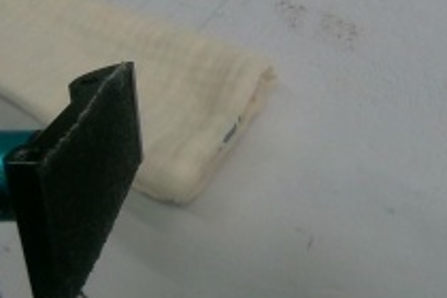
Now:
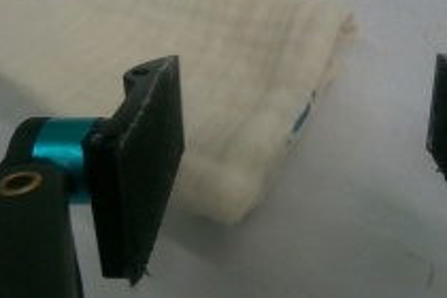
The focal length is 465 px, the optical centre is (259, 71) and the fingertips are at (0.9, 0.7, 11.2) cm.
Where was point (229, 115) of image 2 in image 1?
[182, 131]
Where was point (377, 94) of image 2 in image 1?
[289, 123]
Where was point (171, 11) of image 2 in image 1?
[144, 58]
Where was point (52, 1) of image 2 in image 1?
[54, 44]
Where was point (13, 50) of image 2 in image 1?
[24, 79]
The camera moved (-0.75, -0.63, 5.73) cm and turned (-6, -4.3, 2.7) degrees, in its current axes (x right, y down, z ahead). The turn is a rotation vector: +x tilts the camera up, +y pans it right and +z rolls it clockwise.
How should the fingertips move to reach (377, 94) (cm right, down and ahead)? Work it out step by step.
Match in image 1: (289, 123)
Lens distortion: small
Corrected for the turn = (289, 123) rotated by (6, 4.3, -2.7) degrees = (325, 72)
Parallax in x = 325 - 377 = -52 px
Pixels from centre = 325 - 259 = 66 px
Depth = (focal length * move right - pixels from centre * move ahead) / parallax = (465 * (-0.75) - 66 * 5.73) / (-52) = (-348.75 - 378.18) / (-52) = -726.93 / (-52) = 14.0 cm
Right of the camera = (x - centre x) * depth / focal length = (377 - 259) * 14.0 / 465 = 3.6 cm
Down from the camera = (y - centre y) * depth / focal length = (94 - 71) * 14.0 / 465 = 0.7 cm
From the fingertips = (right, down, depth) - fingertips = (3.6, 0.7, 14.0) - (0.9, 0.7, 11.2) = (2.7, 0.0, 2.8) cm
Is that point where the fingertips would close? no
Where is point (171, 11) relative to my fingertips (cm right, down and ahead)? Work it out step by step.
Match in image 1: (144, 58)
Lens distortion: small
Corrected for the turn = (144, 58) rotated by (6, 4.3, -2.7) degrees = (178, 14)
Parallax in x = 178 - 171 = 7 px, too small to triangulate
Depth: about 15.3 cm
Right of the camera = (x - centre x) * depth / focal length = (171 - 259) * 15.3 / 465 = -2.9 cm
Down from the camera = (y - centre y) * depth / focal length = (11 - 71) * 15.3 / 465 = -2.0 cm
From the fingertips = (right, down, depth) - fingertips = (-2.9, -2.0, 15.3) - (0.9, 0.7, 11.2) = (-3.8, -2.7, 4.1) cm
Is that point where the fingertips would close? no
